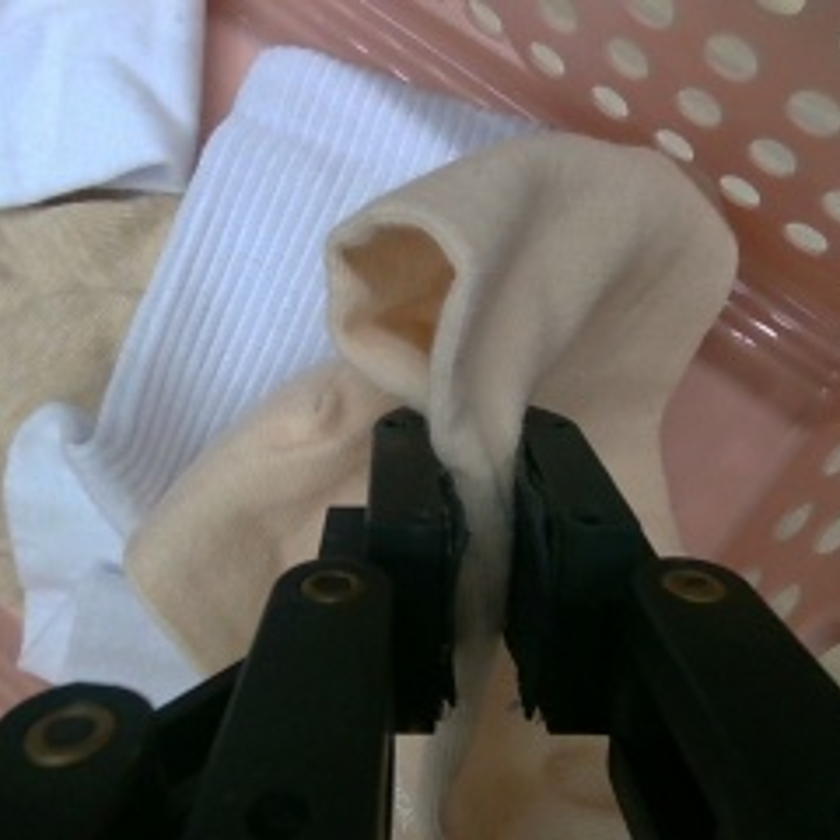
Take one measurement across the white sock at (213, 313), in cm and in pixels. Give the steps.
Real size ~ 12.7 cm
Edge pixels: (15, 555), (402, 84)
Size in the image = sqrt((402 - 15)**2 + (555 - 84)**2) = 610 px
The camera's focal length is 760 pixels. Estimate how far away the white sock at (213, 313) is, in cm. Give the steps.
Distance = focal length * real size / size in the image = 760 * 12.7 / 610 = 15.8 cm
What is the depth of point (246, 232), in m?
0.155
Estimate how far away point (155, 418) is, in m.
0.140
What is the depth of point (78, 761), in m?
0.053
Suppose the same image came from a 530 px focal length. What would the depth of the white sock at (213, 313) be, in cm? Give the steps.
Distance = focal length * real size / size in the image = 530 * 12.7 / 610 = 11.0 cm
